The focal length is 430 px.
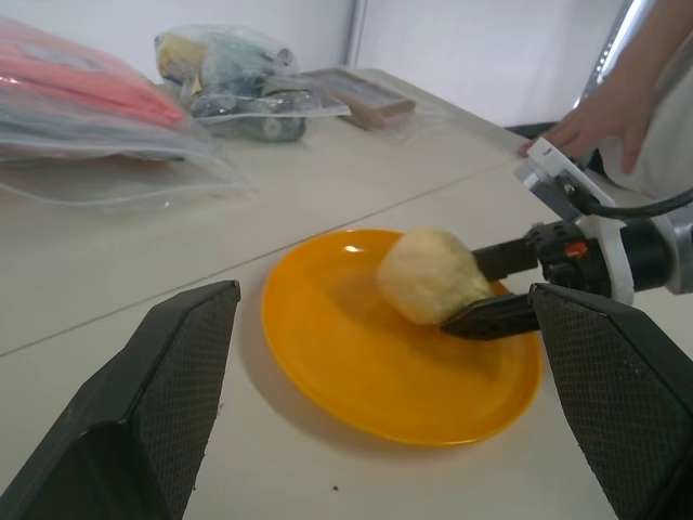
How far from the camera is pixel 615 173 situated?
2.166 ft

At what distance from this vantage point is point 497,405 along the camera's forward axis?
264mm

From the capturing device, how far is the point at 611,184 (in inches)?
26.22

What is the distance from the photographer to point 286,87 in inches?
19.52

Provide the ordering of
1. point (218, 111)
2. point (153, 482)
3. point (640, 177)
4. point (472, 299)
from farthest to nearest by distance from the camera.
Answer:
point (640, 177), point (218, 111), point (472, 299), point (153, 482)

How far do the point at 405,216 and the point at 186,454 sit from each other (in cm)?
40.8

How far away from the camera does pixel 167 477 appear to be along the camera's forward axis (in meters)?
0.064

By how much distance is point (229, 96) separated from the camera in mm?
477

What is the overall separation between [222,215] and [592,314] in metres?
0.362

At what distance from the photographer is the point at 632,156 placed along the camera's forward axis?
536 millimetres

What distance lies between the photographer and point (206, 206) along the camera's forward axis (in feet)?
1.329

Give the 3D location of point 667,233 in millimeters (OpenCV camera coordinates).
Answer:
(189, -17, 249)

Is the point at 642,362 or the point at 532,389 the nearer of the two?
the point at 642,362

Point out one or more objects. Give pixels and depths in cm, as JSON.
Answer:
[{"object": "plate", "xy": [347, 356], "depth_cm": 28.1}, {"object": "fruit", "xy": [431, 274], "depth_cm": 29.7}]

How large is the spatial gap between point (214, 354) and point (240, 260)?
0.887ft

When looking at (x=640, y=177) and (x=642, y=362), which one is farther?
(x=640, y=177)

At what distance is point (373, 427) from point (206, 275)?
0.565 ft

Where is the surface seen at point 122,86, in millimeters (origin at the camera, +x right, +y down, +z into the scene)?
(-208, -164, 393)
